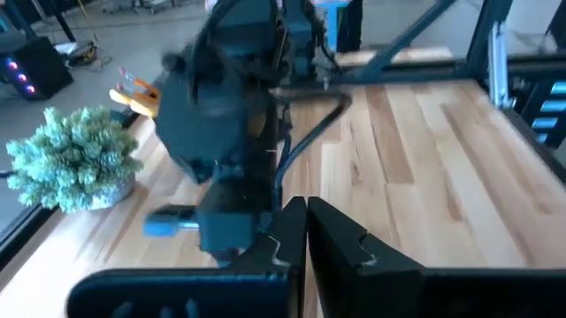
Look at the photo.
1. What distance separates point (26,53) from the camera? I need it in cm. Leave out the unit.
260.4
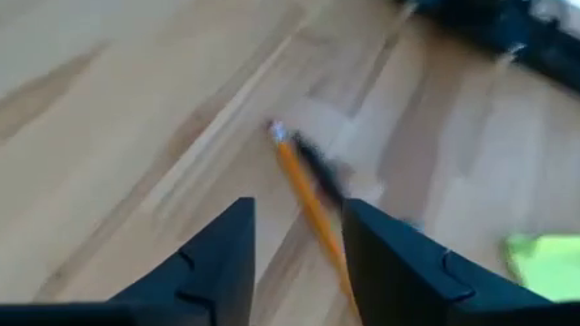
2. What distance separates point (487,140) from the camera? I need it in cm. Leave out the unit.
37.0
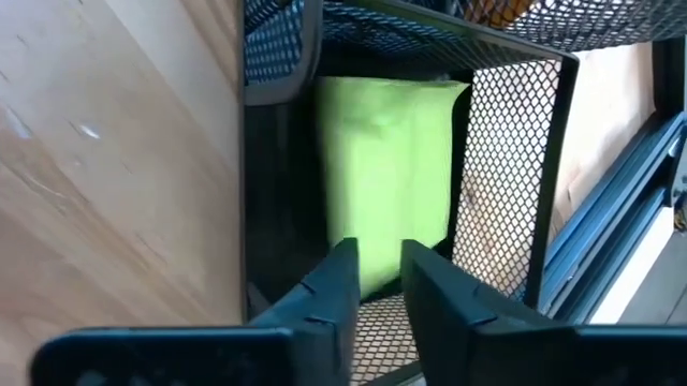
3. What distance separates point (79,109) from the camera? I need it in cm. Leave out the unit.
9.0
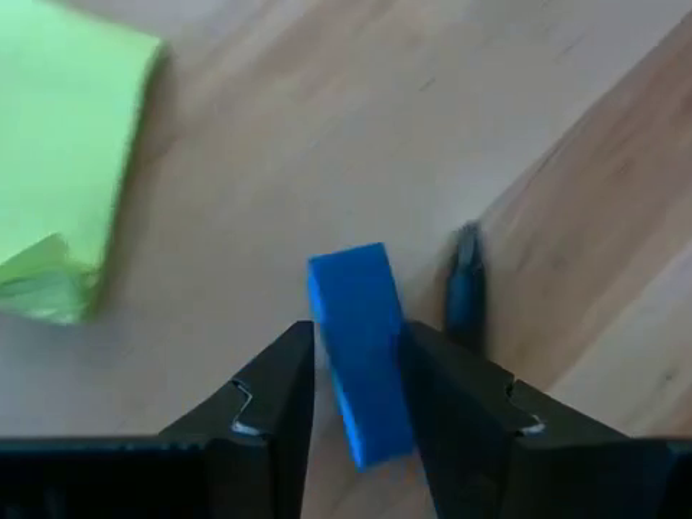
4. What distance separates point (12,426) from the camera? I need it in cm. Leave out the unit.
10.7
